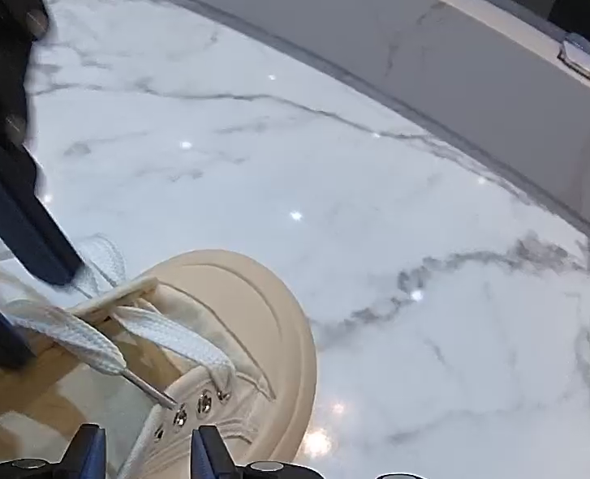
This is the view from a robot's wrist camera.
the surface at (557, 395) camera depth (centimeters): 36
estimated depth of the surface at (426, 474) (centimeters): 28
distance between the surface at (566, 348) and the surface at (480, 106) (centimeters): 116
